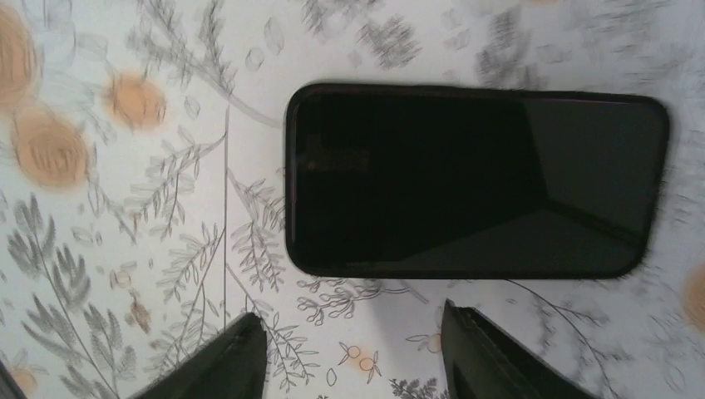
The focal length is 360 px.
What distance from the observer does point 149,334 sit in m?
0.16

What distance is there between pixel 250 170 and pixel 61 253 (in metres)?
0.09

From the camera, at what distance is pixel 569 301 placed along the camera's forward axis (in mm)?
165

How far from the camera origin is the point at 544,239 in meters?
0.15

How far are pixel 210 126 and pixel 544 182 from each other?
0.14 metres

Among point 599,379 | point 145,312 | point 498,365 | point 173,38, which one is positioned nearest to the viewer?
point 498,365

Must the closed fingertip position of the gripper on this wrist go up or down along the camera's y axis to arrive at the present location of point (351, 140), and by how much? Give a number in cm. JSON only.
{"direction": "up", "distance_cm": 5.8}

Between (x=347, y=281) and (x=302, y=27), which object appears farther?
(x=347, y=281)

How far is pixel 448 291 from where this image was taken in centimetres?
16.0

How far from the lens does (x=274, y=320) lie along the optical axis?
0.518ft

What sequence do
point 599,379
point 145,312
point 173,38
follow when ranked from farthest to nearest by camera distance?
point 599,379
point 145,312
point 173,38

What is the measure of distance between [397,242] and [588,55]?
10.7cm

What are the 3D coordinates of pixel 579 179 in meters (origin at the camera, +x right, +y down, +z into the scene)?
(0.093, -0.009, 0.146)

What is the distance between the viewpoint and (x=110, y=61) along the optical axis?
13.2cm

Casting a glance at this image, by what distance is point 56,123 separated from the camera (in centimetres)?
13.5

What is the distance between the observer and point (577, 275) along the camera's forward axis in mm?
156

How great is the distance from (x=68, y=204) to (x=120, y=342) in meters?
0.06

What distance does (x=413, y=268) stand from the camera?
0.15 metres

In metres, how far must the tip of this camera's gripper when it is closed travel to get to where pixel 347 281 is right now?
0.06

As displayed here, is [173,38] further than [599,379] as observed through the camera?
No

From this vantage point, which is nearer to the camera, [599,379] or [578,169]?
[578,169]

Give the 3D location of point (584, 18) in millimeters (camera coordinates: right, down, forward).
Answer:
(91, -72, 139)

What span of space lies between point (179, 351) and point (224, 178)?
0.269 feet

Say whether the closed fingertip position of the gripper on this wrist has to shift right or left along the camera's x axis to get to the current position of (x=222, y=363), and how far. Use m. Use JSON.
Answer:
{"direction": "left", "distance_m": 0.028}

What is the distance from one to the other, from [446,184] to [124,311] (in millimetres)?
147

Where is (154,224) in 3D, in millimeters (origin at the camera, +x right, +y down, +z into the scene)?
(-82, 9, 146)

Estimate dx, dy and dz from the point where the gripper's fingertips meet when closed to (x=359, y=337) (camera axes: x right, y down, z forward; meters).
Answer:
(0.001, 0.028, 0.067)
